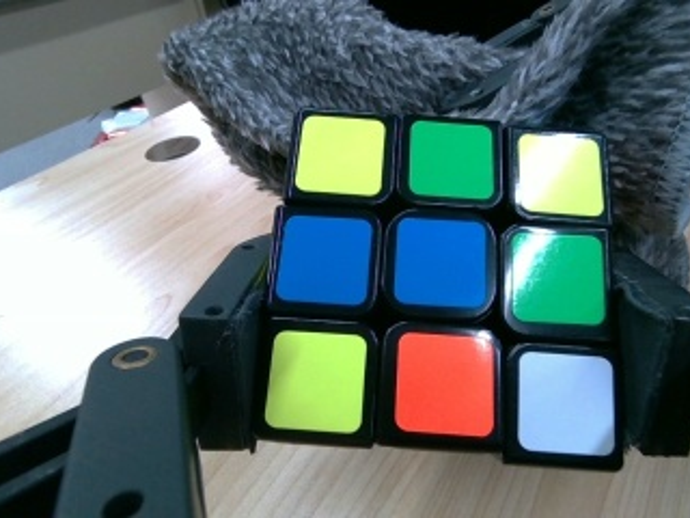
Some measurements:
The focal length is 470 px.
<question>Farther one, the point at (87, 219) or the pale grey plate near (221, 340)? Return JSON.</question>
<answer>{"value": null}</answer>
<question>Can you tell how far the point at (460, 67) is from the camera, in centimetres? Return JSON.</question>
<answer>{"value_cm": 12.3}</answer>
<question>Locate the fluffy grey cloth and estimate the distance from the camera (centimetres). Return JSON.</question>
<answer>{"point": [438, 65], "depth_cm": 12.4}</answer>
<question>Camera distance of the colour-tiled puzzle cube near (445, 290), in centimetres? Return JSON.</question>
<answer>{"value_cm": 8.0}</answer>
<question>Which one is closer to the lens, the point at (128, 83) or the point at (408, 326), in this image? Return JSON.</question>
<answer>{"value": "point at (408, 326)"}</answer>
